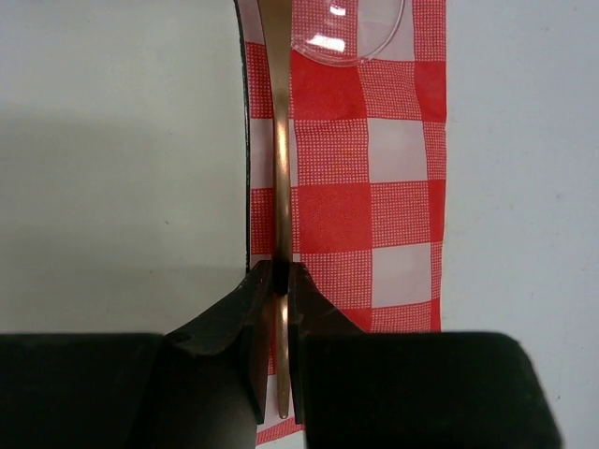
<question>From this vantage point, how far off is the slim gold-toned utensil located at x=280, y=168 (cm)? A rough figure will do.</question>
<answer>Roughly 14 cm</answer>
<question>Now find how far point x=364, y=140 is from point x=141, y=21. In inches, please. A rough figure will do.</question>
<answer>Roughly 4 in</answer>
